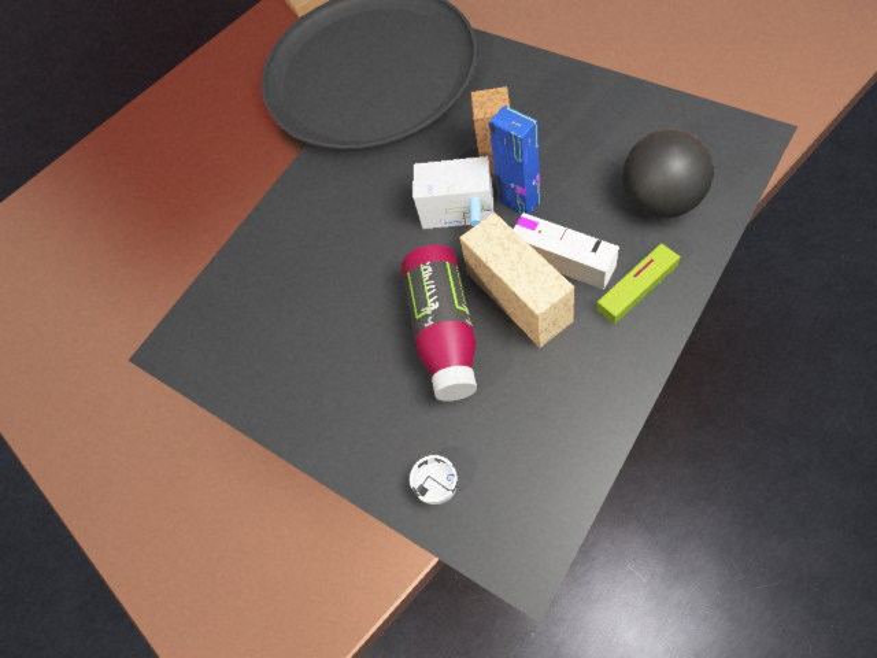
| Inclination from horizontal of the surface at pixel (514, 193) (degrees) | 90 |
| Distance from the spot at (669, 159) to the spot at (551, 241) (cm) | 10.2 |
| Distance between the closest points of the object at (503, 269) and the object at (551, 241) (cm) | 0.4 |
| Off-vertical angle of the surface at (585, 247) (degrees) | 90 |
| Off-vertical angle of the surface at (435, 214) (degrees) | 1 |
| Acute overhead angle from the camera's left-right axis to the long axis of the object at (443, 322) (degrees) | 80 |
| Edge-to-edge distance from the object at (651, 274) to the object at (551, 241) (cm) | 0.8 |
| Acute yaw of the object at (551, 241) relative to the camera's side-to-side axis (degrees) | 29 |
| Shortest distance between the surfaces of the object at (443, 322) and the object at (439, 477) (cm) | 4.1 |
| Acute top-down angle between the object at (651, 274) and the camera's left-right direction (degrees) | 41 |
